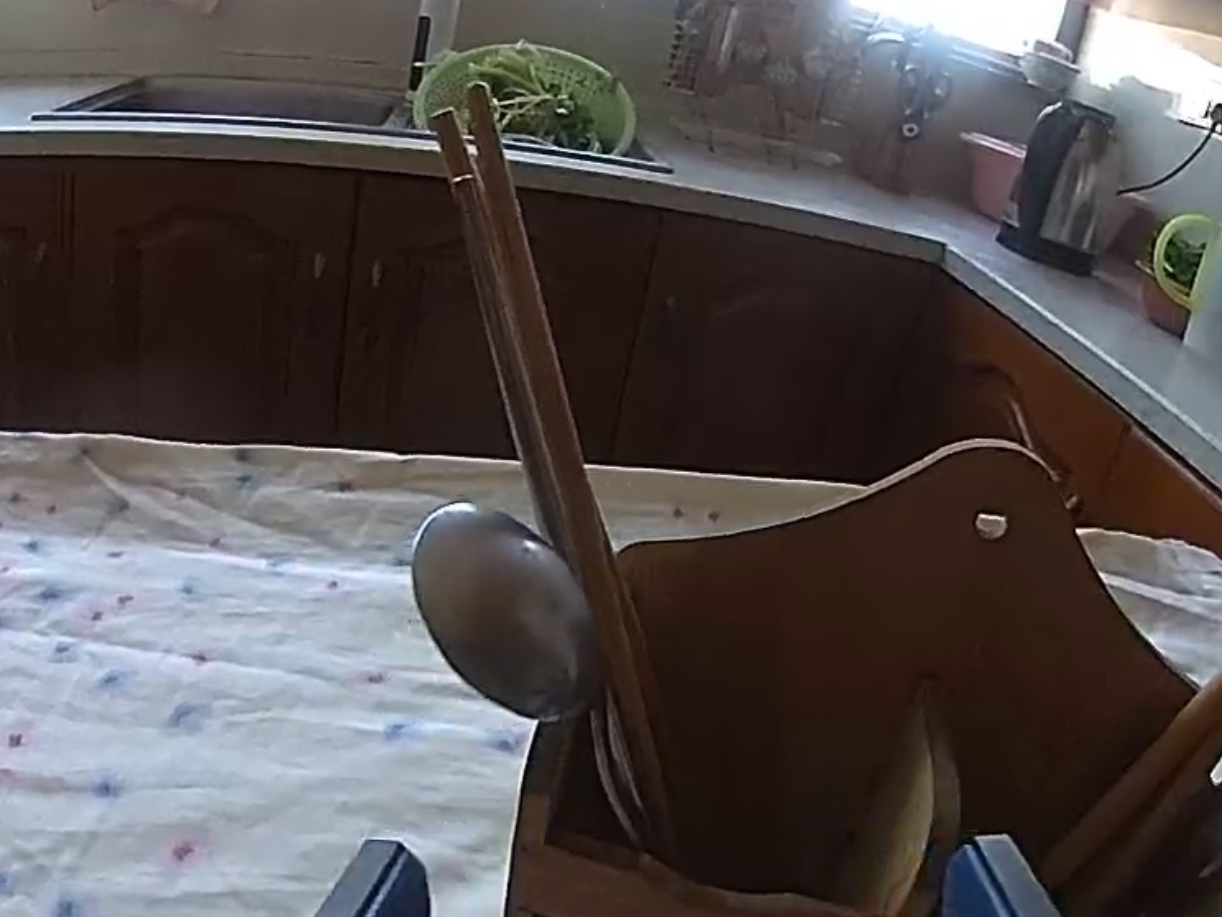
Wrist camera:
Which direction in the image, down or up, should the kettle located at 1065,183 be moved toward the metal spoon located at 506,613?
Down.
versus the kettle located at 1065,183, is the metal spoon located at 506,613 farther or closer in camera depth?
Closer.
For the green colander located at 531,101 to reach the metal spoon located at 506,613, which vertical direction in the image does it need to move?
Down.
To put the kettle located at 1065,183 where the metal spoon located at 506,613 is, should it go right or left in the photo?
Left.
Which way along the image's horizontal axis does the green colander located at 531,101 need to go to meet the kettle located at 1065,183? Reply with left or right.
Right.
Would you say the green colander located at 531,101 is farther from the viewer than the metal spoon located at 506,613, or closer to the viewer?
Farther.
